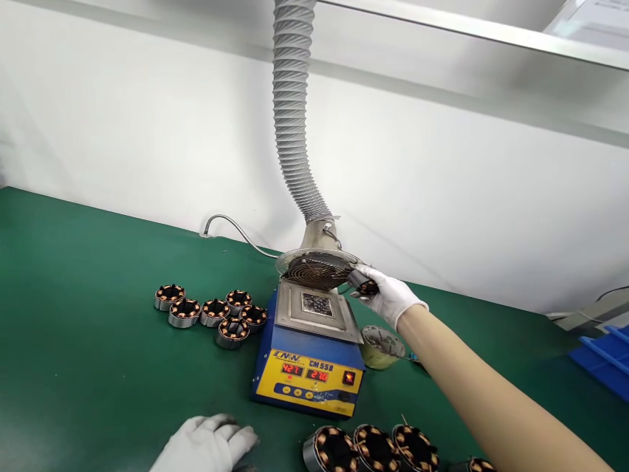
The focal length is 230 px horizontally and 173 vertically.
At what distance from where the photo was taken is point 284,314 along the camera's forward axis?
0.374m

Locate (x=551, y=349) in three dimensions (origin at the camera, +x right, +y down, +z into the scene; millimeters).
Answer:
(703, 464, 905)

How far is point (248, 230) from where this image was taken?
76.4 cm

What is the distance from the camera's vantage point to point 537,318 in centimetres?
104.0

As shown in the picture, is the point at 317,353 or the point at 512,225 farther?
the point at 512,225

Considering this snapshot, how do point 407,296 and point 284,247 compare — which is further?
point 284,247

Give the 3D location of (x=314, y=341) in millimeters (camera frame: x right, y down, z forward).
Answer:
(-3, 212, 357)

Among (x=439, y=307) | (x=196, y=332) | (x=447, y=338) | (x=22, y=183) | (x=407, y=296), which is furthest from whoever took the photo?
(x=439, y=307)

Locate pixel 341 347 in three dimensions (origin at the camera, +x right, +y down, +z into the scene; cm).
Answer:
(3.7, 22.5, 36.7)

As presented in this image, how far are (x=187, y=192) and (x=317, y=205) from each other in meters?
0.427

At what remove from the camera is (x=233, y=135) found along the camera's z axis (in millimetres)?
598

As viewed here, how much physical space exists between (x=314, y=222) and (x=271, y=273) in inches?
8.82

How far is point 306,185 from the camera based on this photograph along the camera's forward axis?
22.26 inches

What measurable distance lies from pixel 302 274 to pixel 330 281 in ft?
0.214

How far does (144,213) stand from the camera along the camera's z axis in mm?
699

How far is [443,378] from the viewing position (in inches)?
11.05

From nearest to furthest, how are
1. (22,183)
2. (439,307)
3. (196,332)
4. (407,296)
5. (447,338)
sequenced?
(447,338)
(407,296)
(196,332)
(22,183)
(439,307)

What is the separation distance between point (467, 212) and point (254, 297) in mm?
670

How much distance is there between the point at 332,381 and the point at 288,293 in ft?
0.574

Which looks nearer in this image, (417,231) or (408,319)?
(408,319)

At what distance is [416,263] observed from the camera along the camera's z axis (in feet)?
2.850

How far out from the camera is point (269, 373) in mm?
309

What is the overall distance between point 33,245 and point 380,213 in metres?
1.004
